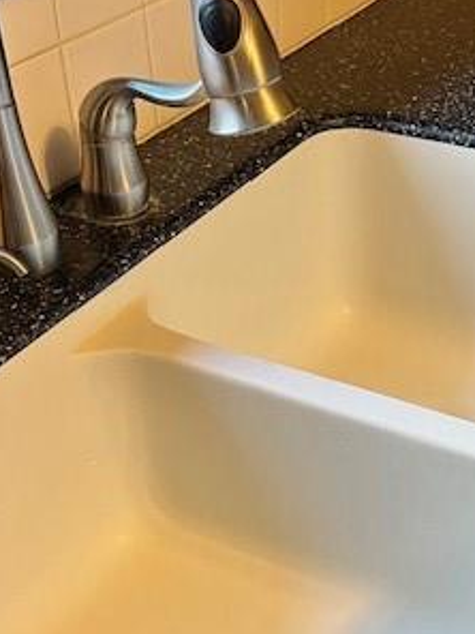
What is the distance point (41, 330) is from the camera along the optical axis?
81 centimetres

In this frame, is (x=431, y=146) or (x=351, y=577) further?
(x=431, y=146)

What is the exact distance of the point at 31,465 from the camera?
2.69 ft

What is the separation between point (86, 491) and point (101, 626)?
0.35ft

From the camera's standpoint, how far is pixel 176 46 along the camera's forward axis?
3.43 ft

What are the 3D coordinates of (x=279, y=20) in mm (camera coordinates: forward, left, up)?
(1197, -45, 303)

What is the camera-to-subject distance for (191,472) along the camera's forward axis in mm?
864

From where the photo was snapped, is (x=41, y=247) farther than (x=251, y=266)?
No

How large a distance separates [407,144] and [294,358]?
0.75 ft

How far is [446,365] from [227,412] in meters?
0.33

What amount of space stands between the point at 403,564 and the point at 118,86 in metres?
0.41

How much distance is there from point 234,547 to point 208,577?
3 centimetres

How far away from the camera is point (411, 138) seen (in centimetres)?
107

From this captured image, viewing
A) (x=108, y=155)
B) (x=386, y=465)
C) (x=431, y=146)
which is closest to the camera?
(x=386, y=465)

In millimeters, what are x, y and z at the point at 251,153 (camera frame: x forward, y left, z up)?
(1040, -13, 146)

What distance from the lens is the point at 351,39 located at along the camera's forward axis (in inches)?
49.6

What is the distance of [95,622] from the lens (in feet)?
2.70

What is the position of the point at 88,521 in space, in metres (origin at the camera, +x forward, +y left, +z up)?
(0.87, 0.12, -0.16)

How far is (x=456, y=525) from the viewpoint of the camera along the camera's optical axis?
2.46ft

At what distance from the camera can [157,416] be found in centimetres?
85

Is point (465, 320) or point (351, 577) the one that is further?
point (465, 320)

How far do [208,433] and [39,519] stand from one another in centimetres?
14

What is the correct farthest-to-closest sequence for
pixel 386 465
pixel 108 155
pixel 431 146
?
1. pixel 431 146
2. pixel 108 155
3. pixel 386 465
